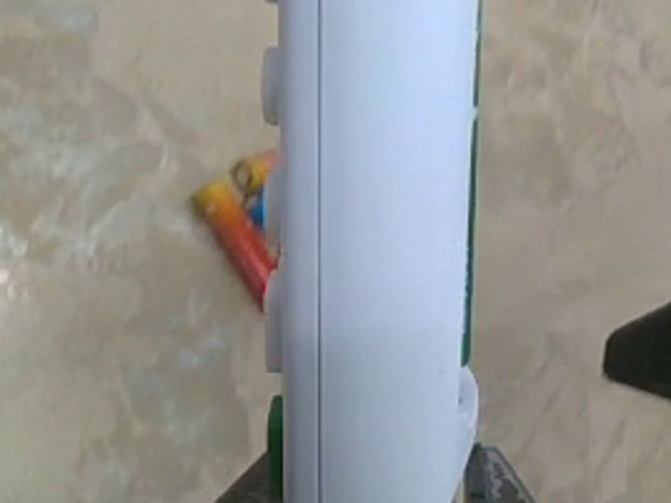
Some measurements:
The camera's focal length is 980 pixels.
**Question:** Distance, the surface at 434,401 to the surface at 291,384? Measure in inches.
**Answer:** Around 0.5 inches, point to point.

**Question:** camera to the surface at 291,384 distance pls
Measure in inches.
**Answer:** About 3.7 inches.

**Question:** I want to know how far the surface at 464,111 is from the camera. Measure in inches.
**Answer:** Maybe 3.6 inches.

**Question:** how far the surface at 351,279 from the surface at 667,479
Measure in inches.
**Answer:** Just about 15.2 inches.

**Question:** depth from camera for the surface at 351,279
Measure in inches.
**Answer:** The camera is 3.5 inches from the surface at 351,279.

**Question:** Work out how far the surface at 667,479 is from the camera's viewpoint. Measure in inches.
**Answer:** That's 16.9 inches.

